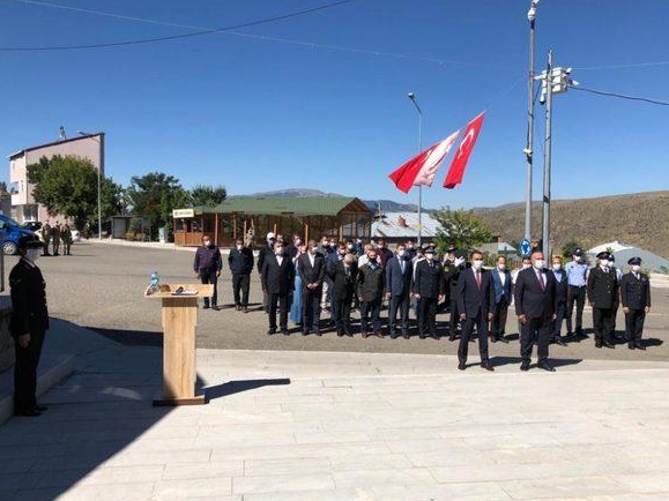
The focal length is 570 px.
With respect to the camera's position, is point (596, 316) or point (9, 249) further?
point (9, 249)

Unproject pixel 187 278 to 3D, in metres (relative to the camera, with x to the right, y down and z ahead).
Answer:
(-5.13, 0.99, 20.01)

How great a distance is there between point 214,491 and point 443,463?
1.77m

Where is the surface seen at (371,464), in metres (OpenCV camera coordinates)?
(0.29, 1.67, 4.44)

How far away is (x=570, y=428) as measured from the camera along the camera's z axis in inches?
211

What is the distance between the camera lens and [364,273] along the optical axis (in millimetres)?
11112

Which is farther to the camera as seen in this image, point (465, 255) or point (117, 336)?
point (465, 255)

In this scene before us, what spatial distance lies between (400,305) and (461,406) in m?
5.16

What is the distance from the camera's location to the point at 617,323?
1389 cm

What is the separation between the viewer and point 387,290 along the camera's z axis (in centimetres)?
1105

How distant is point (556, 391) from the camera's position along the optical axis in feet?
22.4

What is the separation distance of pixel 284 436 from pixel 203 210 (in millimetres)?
39004

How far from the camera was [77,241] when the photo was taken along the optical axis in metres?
46.6

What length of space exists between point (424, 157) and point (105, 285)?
993 centimetres

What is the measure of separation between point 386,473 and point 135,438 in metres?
2.32

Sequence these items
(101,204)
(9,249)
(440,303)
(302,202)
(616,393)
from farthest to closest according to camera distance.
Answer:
(101,204) > (302,202) > (9,249) > (440,303) > (616,393)

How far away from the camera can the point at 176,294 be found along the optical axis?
596 cm

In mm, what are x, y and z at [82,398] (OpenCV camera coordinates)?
(-2825, 1666, 6402)

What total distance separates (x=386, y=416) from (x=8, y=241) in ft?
58.9

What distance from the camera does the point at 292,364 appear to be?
849 cm

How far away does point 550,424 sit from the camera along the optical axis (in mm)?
5496

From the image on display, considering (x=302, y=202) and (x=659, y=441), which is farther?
(x=302, y=202)

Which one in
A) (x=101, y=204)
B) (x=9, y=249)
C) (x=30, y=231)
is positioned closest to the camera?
(x=9, y=249)
